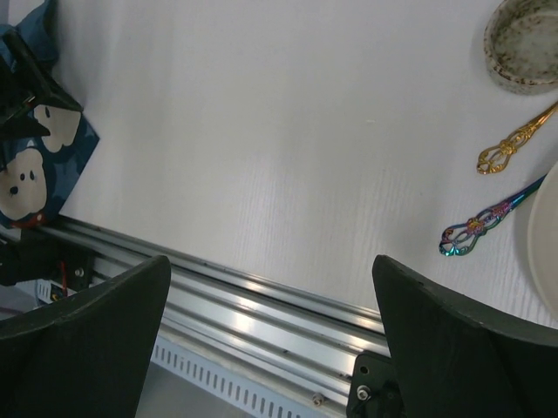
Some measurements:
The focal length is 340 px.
* **farther object (the point at [526, 254] | the point at [51, 369]):** point at [526, 254]
* **farther object (the point at [213, 377] | the point at [376, 374]):** point at [213, 377]
* **farther object (the point at [361, 331] | the point at [202, 285]):** point at [202, 285]
* **camera depth of the point at [438, 130] (mm):** 287
* **distance between the point at [361, 331] and the point at [213, 377] (mm):** 196
